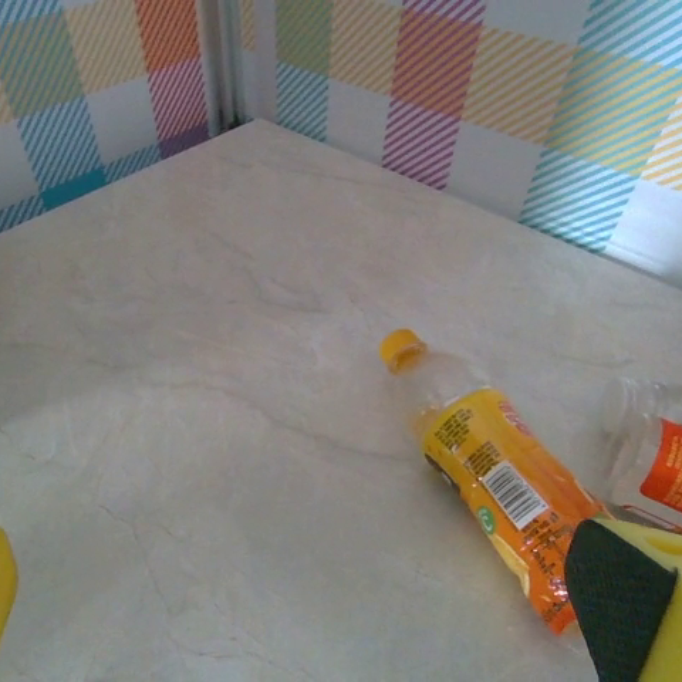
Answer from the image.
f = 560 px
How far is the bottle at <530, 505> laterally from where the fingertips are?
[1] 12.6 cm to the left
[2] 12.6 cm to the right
2
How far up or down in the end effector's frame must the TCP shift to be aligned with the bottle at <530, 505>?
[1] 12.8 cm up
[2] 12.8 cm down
2
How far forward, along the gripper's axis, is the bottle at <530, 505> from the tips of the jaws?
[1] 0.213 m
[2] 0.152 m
2
